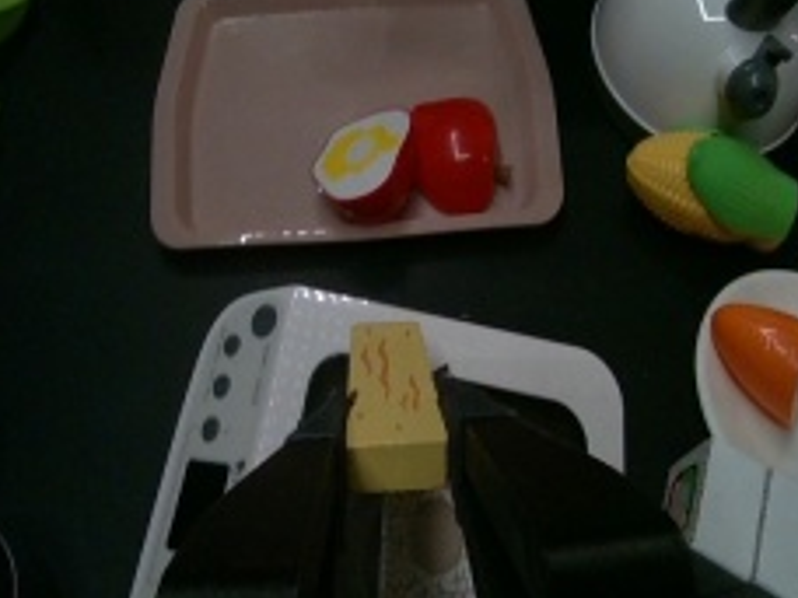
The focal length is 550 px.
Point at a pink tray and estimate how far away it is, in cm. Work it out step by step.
Pixel: (267, 85)
Opposite edges: (155, 121), (550, 96)
Apparent size = √((550 - 155)² + (121 - 96)²) = 396 px
Actual size ≈ 22.7 cm
Depth = focal length · actual size / apparent size = 550 · 22.7 / 396 = 31.5 cm
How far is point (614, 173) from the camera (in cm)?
31.0
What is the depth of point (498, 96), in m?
0.33
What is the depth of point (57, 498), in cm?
24.5
